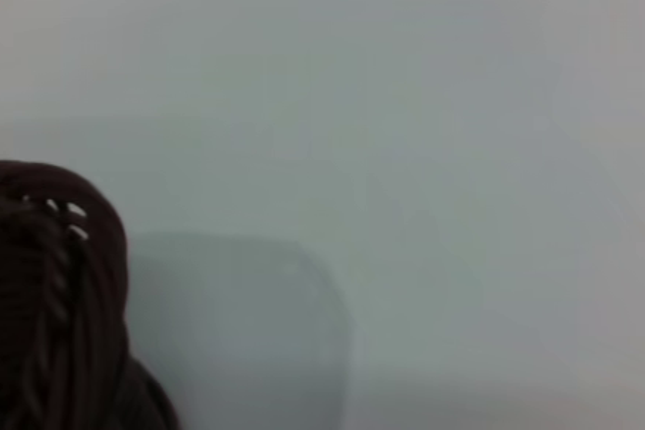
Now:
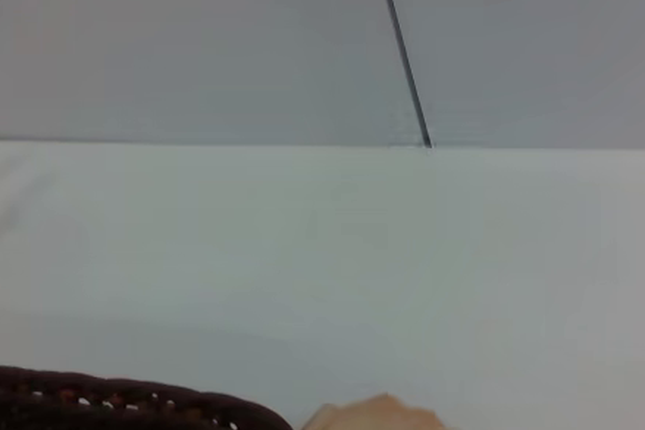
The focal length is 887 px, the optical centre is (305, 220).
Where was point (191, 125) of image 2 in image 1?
out of view
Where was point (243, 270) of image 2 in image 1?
[95, 48]
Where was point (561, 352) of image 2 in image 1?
[466, 73]
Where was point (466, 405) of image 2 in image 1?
[359, 152]
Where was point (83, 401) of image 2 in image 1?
out of view
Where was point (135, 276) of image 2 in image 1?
out of view
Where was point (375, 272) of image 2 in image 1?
[247, 22]
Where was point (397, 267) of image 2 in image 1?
[272, 12]
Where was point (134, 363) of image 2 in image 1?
out of view
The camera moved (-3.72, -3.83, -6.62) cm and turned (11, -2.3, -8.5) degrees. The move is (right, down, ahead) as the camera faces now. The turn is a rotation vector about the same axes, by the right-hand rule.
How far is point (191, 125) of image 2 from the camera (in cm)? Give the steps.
Match in image 1: out of view, so can't triangulate
Depth by eye ~ 56.5 cm
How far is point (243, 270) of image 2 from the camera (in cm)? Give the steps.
Match in image 1: (95, 48)
Lens distortion: small
With the camera's turn undone = (95, 48) rotated by (-11, 2.3, 8.5) degrees = (151, 195)
Parallax in x = 151 - 243 = -92 px
Pixels from centre = 151 - 305 = -154 px
Depth = (focal length * move right - pixels from centre * move ahead) / parallax = (887 * (-3.72) - (-154) * (-6.62)) / (-92) = (-3299.64 - 1019.48) / (-92) = -4319.12 / (-92) = 46.9 cm
